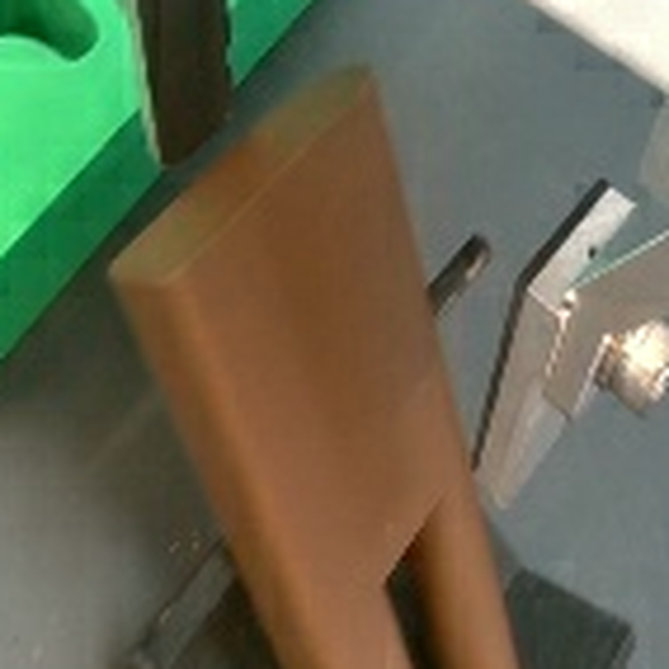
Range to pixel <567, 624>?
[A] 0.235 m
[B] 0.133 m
A
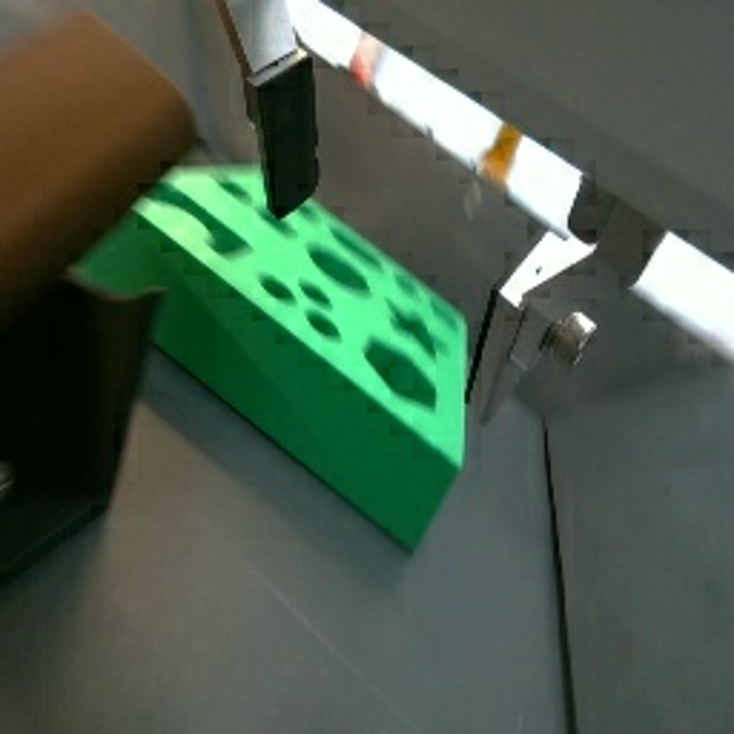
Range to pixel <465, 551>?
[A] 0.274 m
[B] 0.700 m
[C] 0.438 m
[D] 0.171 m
A
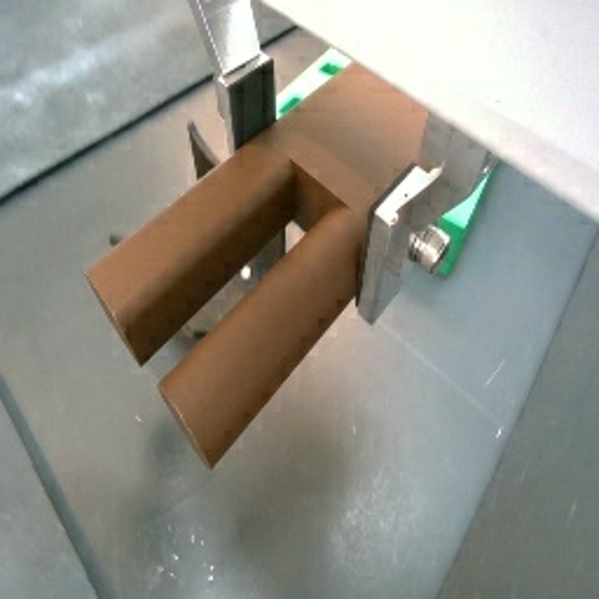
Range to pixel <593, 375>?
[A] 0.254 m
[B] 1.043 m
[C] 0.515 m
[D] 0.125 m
A
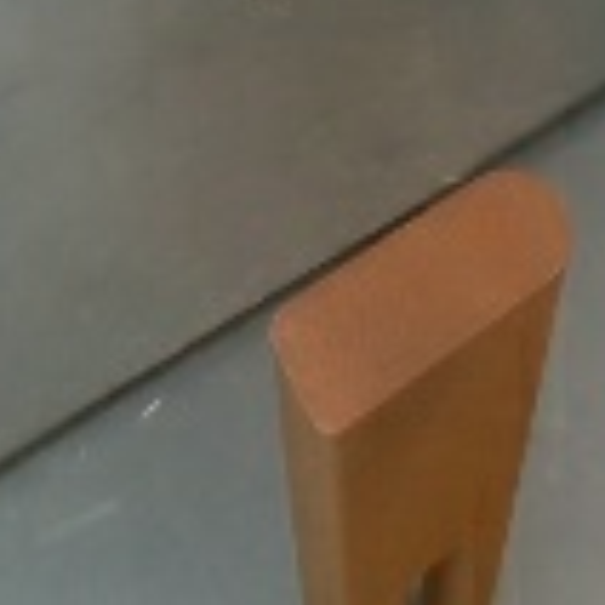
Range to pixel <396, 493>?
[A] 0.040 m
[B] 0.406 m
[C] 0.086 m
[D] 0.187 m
D
